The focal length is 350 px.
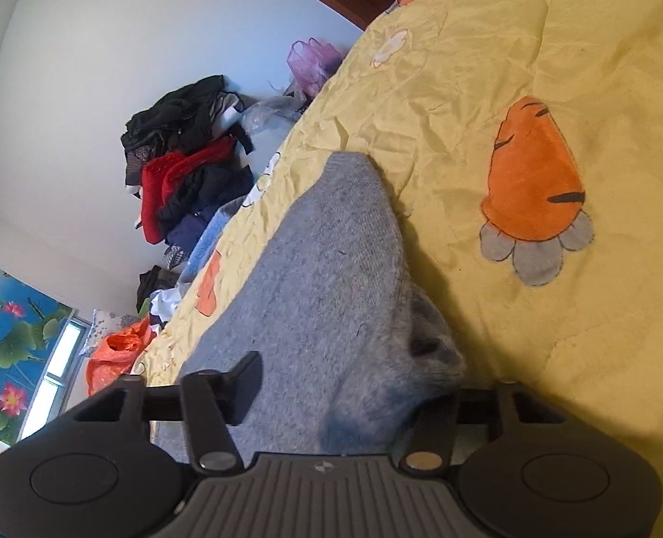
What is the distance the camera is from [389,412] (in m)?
0.085

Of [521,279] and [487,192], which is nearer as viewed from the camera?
[521,279]

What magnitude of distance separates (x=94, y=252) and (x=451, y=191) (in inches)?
122.78

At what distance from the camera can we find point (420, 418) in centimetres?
7.4

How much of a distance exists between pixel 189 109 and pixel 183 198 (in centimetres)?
61.7

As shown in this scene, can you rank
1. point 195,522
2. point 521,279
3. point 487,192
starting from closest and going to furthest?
point 195,522 → point 521,279 → point 487,192

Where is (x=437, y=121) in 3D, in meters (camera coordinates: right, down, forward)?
(0.067, -0.093, 0.200)

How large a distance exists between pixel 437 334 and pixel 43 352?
272.5cm

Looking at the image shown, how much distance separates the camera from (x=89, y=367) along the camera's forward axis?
949 millimetres

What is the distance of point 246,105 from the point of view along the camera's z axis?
6.561 feet

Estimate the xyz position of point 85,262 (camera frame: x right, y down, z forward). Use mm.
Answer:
(-2152, -66, 2535)

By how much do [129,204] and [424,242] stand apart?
8.834ft

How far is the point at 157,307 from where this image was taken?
0.849 m

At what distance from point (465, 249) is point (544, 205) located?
4.0 cm

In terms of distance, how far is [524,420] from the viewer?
0.240ft

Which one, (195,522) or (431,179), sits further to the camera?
(431,179)

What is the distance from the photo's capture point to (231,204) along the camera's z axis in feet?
2.853

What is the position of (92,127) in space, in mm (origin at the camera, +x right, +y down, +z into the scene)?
(-1667, -1009, 1894)

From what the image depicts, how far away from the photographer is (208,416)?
7.0 cm

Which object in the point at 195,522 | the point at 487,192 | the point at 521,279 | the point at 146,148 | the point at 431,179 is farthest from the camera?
the point at 146,148

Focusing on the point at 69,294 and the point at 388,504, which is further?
the point at 69,294

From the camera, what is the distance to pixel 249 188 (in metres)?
1.662

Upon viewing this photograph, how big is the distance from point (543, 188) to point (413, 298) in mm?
68
